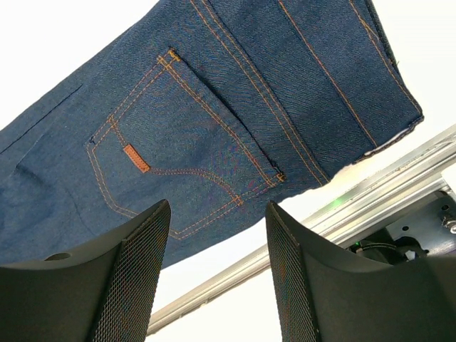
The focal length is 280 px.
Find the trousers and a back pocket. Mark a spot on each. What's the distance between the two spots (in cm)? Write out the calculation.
Trousers: at (224, 107), depth ~ 24.1 cm
Back pocket: at (172, 144), depth ~ 26.2 cm
Gap across the image ~ 5.7 cm
Depth gap = 26.2 - 24.1 = 2.1 cm
Distance = sqrt(gap across the image**2 + depth gap**2) = sqrt(5.7**2 + 2.1**2) = 6.1 cm
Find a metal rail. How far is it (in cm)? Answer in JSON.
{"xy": [414, 177], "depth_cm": 27.0}
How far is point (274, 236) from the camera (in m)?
0.118
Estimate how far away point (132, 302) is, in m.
0.093
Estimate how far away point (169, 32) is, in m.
0.223
